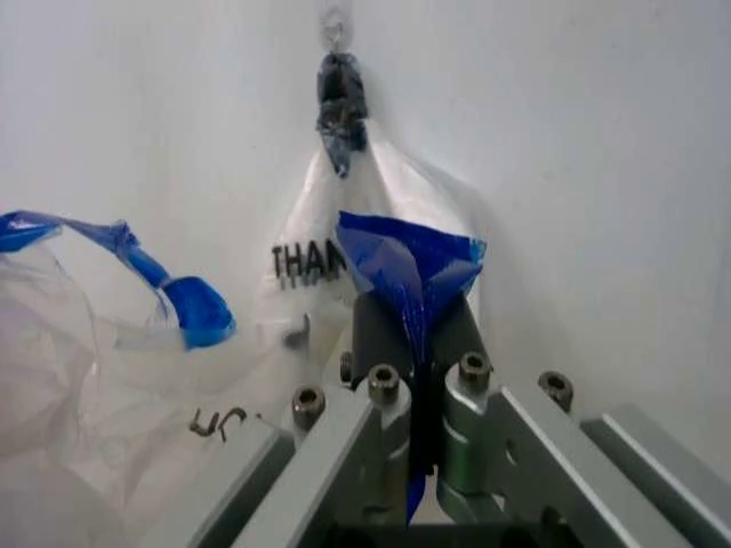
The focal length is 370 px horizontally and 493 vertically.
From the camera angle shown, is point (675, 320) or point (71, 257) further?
point (71, 257)

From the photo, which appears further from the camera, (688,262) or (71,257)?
(71,257)

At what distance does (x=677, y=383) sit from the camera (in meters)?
0.380

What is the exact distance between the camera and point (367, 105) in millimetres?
416

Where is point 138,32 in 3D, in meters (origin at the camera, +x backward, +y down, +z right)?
(-0.485, -0.243, -0.297)

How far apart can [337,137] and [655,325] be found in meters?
0.361

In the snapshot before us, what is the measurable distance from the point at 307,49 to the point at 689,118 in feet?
1.272

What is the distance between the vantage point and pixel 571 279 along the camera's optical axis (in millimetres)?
391

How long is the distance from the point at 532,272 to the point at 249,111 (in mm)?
363

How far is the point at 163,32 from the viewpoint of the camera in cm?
47.5

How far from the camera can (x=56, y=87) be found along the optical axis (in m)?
0.540

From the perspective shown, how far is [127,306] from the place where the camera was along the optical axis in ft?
1.894

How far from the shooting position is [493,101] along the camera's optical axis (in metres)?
0.384

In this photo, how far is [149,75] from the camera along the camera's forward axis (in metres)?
0.492

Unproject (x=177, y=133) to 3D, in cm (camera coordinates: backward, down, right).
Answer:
(-49.4, -14.5, -24.9)

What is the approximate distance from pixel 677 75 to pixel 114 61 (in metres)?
0.659

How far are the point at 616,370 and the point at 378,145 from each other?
31.2cm

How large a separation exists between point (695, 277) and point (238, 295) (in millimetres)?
519

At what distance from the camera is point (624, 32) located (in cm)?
34.6

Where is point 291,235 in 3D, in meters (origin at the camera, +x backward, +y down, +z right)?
(-0.438, -0.037, -0.084)

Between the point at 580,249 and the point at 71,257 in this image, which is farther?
the point at 71,257
